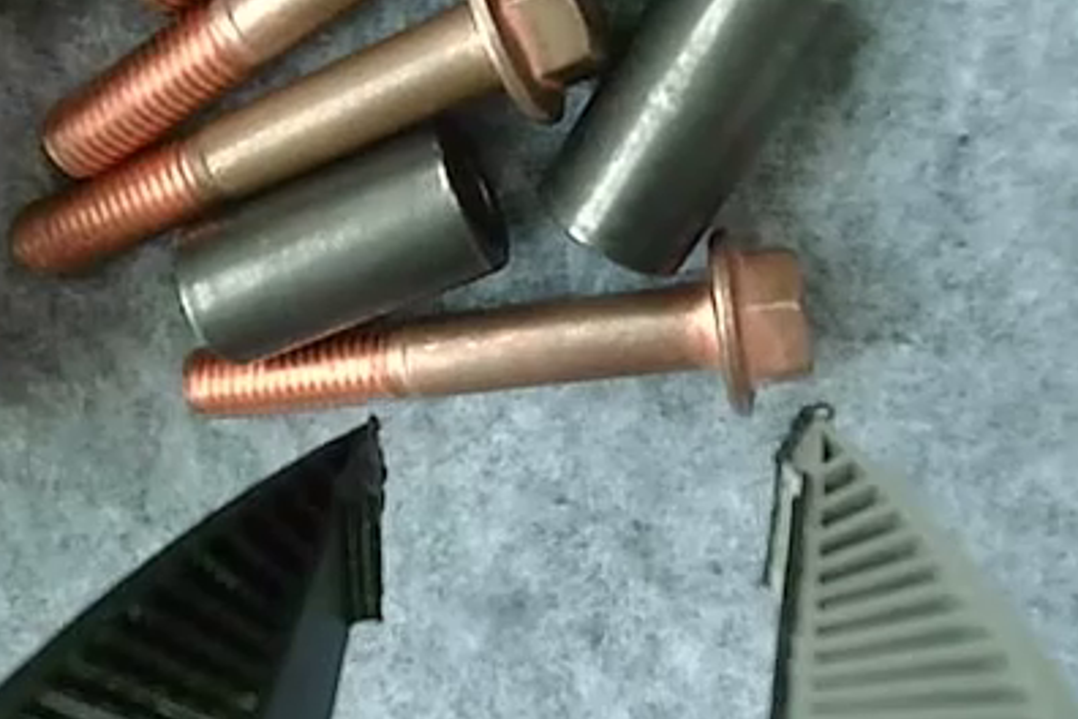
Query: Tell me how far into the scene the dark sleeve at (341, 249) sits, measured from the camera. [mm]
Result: 132mm
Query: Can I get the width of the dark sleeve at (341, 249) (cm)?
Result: 1.7cm
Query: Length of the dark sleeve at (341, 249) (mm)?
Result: 37mm
